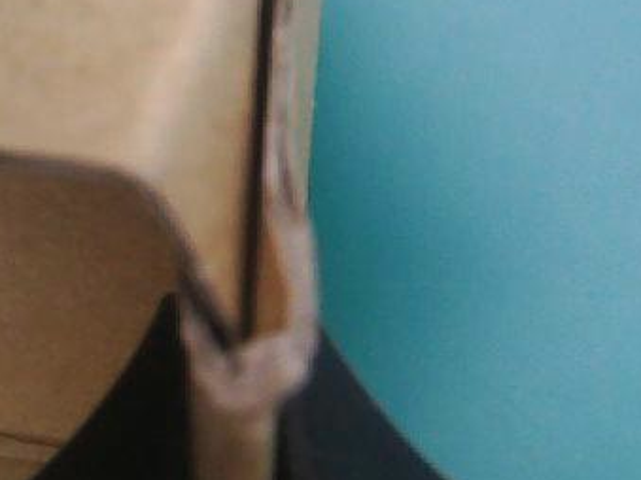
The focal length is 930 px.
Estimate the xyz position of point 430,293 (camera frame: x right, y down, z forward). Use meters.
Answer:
(0.027, 0.013, 0.239)

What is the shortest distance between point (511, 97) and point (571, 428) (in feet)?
0.27

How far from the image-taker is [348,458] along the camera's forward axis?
0.280 ft

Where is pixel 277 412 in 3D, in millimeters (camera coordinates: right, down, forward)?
(-4, 16, 93)

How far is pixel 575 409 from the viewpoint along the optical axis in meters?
0.24

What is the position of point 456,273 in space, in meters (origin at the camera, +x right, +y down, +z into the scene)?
(0.033, 0.008, 0.238)

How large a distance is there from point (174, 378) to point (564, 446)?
16.7 cm

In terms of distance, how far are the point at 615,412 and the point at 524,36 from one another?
93 millimetres

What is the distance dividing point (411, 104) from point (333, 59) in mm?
22

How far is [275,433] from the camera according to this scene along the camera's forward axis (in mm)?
90

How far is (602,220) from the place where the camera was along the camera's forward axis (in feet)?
0.77

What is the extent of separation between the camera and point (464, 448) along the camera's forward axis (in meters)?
0.24

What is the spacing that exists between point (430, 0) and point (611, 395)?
0.10 metres

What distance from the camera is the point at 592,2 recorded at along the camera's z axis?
0.23m

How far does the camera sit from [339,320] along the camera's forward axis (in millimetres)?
241

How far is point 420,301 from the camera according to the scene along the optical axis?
239mm

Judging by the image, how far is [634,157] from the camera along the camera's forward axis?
0.764ft
